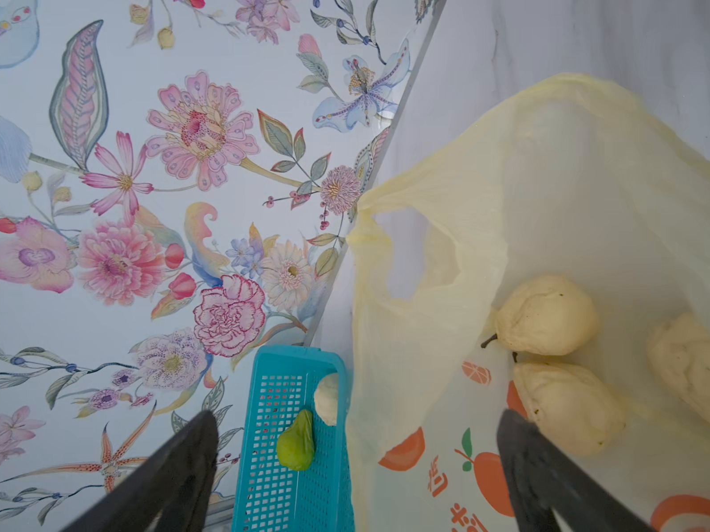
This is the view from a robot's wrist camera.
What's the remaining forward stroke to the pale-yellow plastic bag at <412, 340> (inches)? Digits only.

2.7

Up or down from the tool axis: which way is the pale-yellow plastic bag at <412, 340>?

down

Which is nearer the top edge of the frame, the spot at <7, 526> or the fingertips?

the fingertips

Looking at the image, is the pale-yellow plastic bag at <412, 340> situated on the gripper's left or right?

right

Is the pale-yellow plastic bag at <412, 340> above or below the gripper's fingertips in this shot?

above

